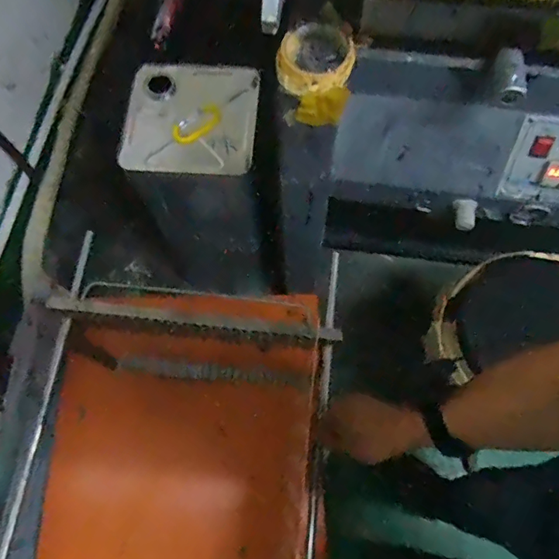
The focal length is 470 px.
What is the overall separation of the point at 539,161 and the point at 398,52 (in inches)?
9.96

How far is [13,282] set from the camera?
4.147 ft

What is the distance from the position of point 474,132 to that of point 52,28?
1251 millimetres

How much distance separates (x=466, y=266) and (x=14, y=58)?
1224 millimetres

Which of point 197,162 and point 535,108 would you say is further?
point 197,162

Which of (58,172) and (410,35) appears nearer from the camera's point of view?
(410,35)

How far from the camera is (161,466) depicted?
1.015 m

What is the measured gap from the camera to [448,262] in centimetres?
92.7

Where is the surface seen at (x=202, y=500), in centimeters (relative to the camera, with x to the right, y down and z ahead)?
(-17.1, 48.8, 102.8)

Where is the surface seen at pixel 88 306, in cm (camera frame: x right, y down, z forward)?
(-27.2, 3.8, 66.2)

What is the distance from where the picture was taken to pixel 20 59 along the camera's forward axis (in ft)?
4.028

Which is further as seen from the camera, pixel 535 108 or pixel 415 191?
pixel 415 191

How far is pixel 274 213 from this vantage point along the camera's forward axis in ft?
2.956

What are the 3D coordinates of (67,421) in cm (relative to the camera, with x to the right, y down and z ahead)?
(-43.2, 29.0, 94.8)

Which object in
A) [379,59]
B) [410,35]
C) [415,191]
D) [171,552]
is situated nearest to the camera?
[410,35]

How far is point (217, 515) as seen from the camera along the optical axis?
1029 millimetres

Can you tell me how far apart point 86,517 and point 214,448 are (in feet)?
0.932

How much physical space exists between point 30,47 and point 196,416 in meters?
1.074

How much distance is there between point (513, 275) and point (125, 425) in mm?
852

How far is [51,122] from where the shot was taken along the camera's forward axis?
1.362 m

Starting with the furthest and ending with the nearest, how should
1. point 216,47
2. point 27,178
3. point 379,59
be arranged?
point 27,178 → point 216,47 → point 379,59

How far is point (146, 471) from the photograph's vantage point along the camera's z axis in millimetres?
1006

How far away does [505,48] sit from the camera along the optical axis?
51.0 centimetres
